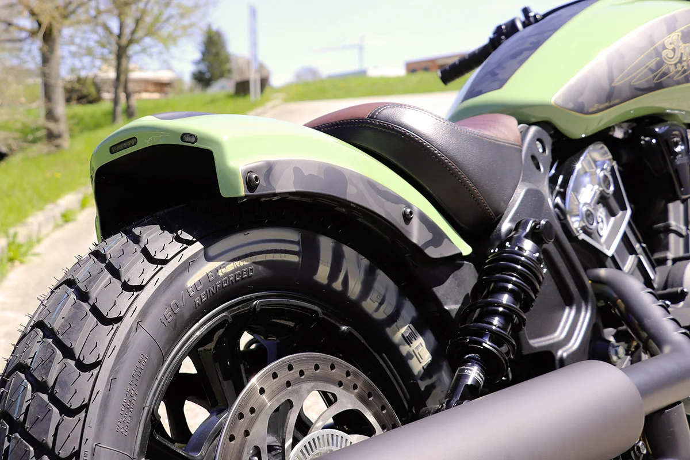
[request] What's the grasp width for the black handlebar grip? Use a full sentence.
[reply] The real-world width of the black handlebar grip is close to 0.03 meters.
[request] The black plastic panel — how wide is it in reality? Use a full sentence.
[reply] The black plastic panel is roughly 0.13 meters across.
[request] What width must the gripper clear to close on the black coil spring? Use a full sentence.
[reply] Measured across, the black coil spring comes to 0.08 meters.
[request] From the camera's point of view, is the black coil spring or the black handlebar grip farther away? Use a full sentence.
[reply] When the black handlebar grip and the black coil spring are compared by camera distance, the farther is the black handlebar grip.
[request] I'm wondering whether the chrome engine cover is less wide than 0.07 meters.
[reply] no
